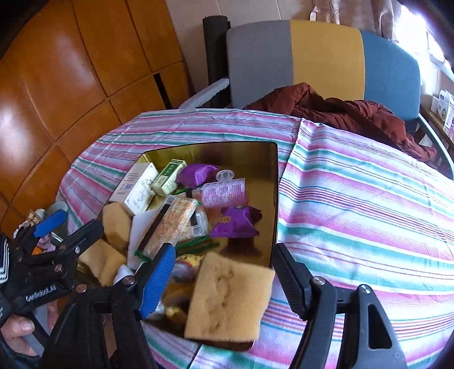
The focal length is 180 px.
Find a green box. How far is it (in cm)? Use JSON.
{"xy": [168, 177], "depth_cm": 29.7}
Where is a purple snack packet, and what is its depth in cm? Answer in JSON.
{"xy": [235, 223], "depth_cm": 20.3}
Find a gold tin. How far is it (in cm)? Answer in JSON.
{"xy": [227, 153], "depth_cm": 30.1}
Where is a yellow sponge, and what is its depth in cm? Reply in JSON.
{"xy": [230, 301], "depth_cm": 11.4}
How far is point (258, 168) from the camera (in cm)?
29.7
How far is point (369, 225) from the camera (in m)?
0.189
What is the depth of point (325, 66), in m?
0.547
